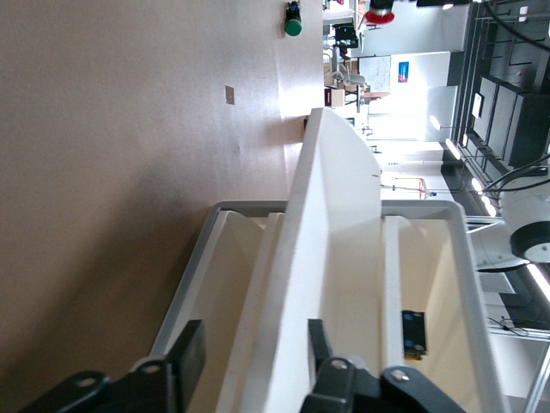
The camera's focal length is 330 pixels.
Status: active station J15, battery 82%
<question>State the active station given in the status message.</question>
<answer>J15</answer>
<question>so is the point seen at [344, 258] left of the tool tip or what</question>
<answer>No.</answer>
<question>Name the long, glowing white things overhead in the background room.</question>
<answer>Ceiling lights</answer>
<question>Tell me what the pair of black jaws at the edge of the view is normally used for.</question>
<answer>Gripping and holding objects</answer>
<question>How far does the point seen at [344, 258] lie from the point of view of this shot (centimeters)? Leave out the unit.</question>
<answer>36.8</answer>
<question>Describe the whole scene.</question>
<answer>The view is turned on its side and shows a gripper close to a cream-coloured container with a grey rim. A smooth brown surface fills one side, and a bright indoor workspace with ceiling lights and white robotic equipment is in the background.</answer>
